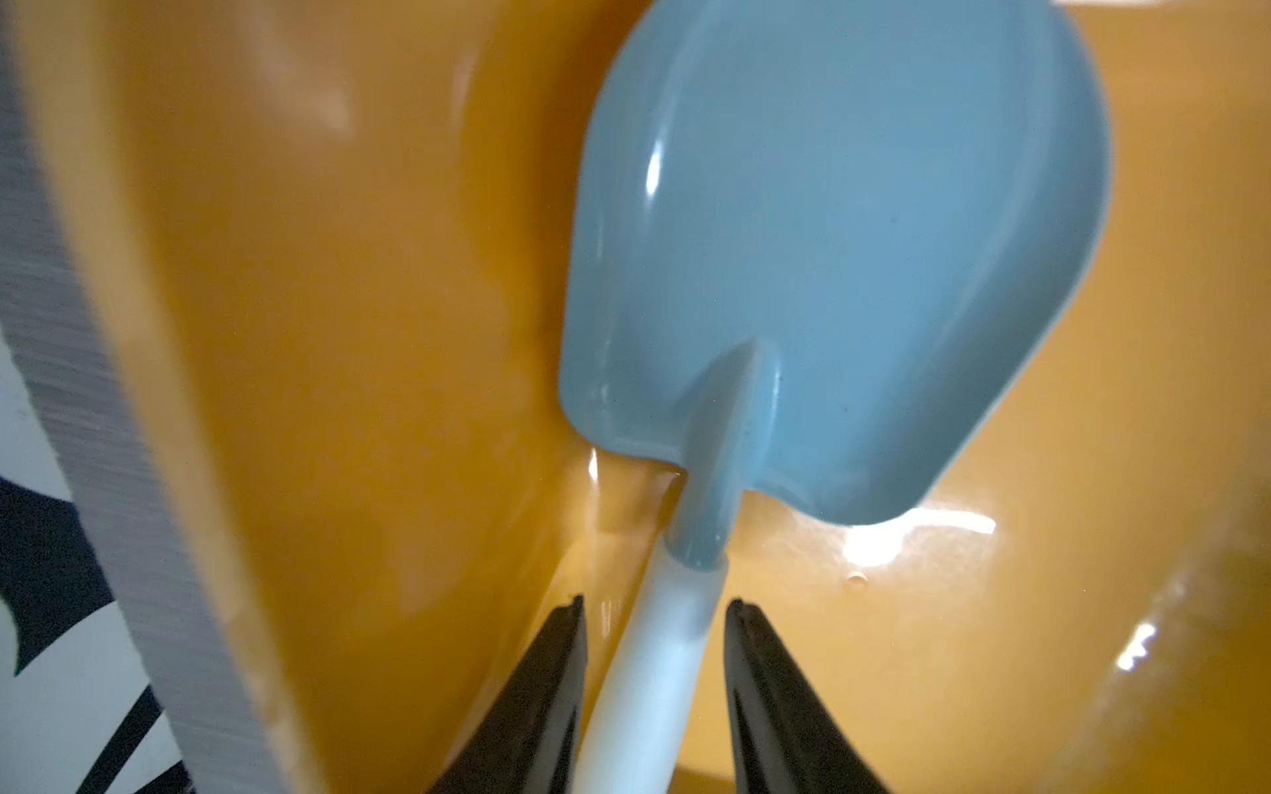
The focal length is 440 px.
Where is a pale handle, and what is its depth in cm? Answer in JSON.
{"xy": [637, 726], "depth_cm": 9.9}
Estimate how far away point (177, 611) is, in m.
0.150
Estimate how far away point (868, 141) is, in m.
0.075
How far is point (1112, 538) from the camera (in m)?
0.103
